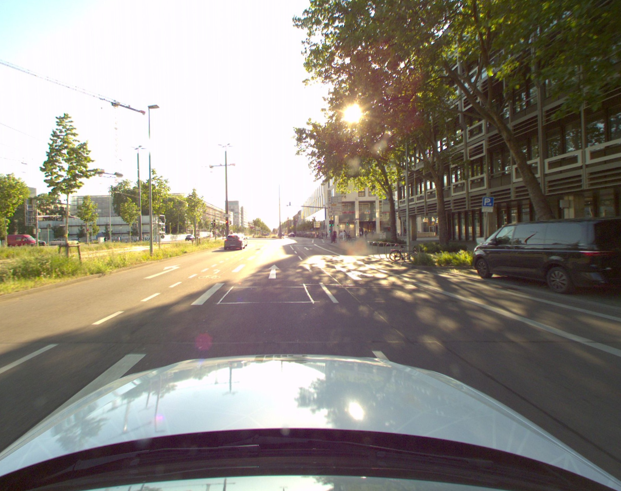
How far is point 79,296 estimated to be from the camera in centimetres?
760

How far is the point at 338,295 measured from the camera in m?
8.38

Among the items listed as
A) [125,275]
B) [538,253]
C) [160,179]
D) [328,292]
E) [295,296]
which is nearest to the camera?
[295,296]

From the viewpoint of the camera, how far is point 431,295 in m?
8.66

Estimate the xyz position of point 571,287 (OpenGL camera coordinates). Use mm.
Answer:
(6382, -1013, -8883)

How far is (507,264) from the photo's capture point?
10814mm

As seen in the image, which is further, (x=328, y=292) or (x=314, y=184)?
(x=314, y=184)

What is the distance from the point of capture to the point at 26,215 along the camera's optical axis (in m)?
45.5

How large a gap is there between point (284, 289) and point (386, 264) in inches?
365

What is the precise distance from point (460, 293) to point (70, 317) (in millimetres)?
8940

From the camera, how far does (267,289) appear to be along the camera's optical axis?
9.07m

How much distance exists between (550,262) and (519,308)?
9.55 ft

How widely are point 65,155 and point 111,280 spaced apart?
5.86 metres

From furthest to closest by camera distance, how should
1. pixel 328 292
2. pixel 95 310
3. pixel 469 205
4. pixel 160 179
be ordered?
pixel 469 205
pixel 160 179
pixel 328 292
pixel 95 310

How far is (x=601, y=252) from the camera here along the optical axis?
27.1 feet

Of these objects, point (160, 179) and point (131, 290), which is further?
point (160, 179)

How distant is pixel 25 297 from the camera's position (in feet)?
24.0

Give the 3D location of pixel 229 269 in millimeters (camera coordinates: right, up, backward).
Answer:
(-3635, -1023, -14024)

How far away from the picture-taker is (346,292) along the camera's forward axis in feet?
29.0

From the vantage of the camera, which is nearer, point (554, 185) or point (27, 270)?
point (27, 270)

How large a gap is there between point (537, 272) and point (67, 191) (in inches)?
625

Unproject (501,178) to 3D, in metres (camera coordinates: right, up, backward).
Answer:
(13.90, 4.91, -25.52)

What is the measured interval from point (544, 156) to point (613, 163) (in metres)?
4.01
